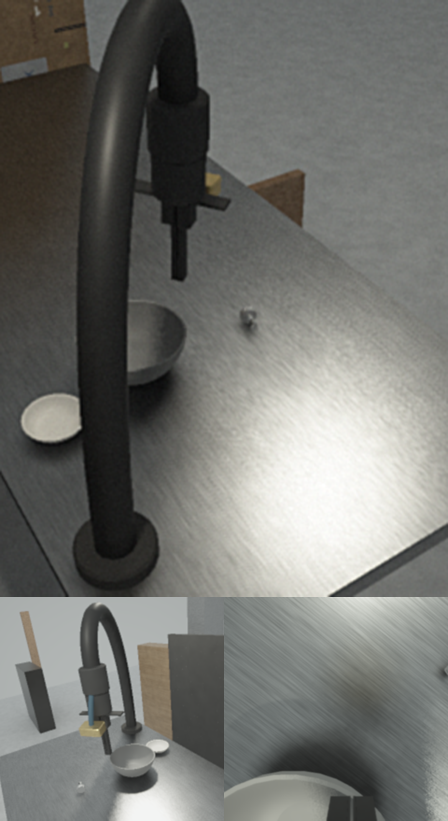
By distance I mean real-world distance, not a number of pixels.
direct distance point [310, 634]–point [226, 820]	15.0 cm
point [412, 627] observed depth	18.7 cm
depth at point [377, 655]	19.2 cm
